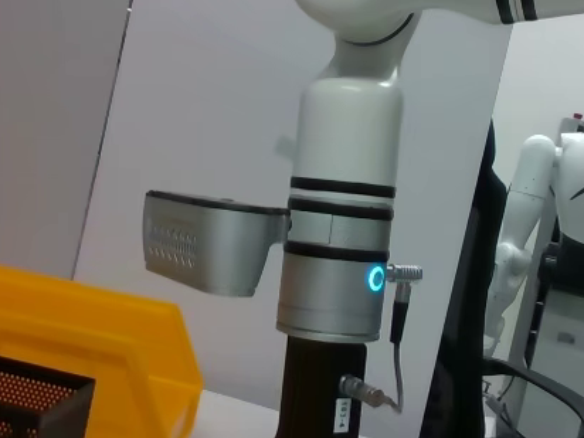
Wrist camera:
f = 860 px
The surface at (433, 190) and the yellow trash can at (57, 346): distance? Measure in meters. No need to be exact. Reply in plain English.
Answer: The distance of the surface at (433, 190) from the yellow trash can at (57, 346) is about 0.45 m.
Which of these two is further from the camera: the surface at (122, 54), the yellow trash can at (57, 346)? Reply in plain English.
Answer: Looking at the surface at (122, 54) and the yellow trash can at (57, 346), the one further back is the surface at (122, 54).
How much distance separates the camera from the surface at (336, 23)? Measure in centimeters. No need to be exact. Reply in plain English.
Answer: In camera coordinates, the surface at (336, 23) has a depth of 50 cm.
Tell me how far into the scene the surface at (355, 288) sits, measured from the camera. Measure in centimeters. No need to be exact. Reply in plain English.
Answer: The surface at (355, 288) lies at roughly 50 cm from the camera.
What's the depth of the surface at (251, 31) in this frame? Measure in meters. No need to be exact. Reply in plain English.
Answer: Looking through the camera, the surface at (251, 31) is about 0.90 m away.
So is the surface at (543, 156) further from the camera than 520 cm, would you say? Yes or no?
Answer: no
